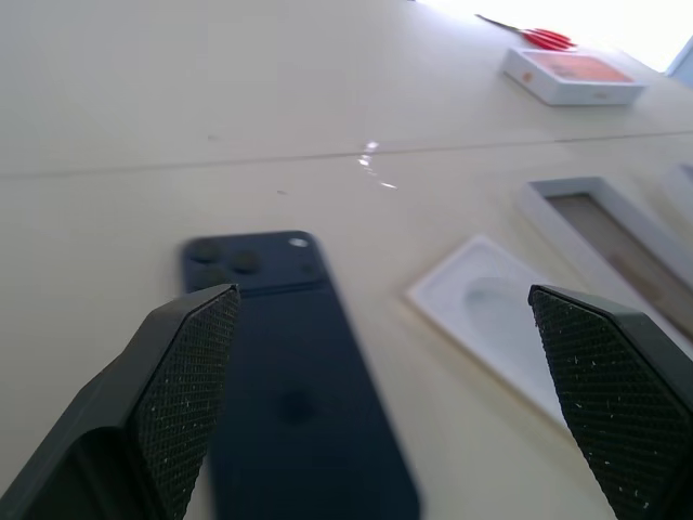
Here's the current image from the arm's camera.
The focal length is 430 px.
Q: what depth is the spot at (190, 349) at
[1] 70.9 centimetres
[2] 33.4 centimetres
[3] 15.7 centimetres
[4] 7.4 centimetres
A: 4
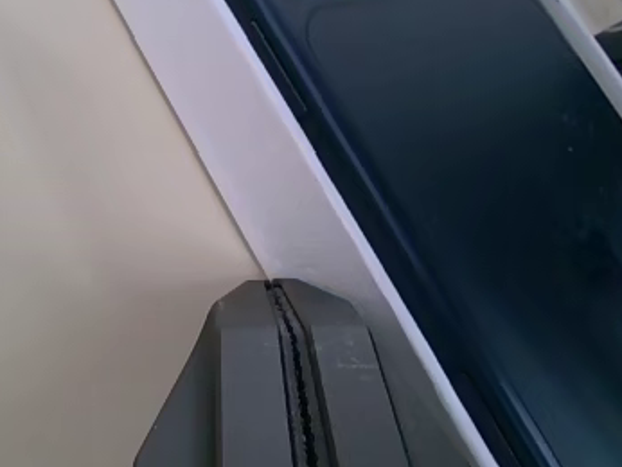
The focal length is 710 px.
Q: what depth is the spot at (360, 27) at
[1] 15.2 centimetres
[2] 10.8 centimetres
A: 2
